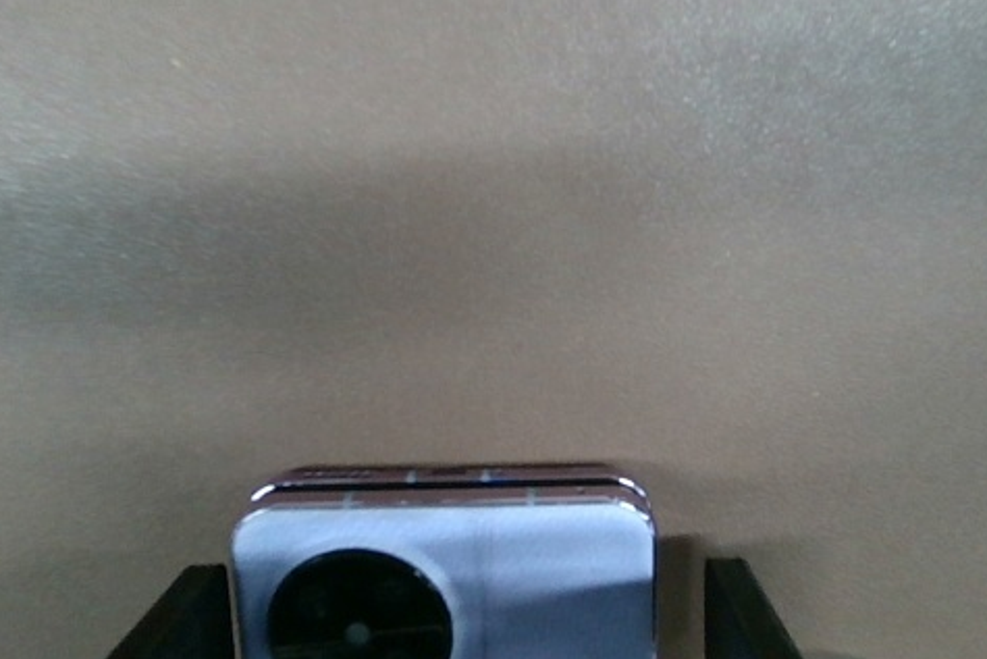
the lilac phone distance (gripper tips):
2.7 cm
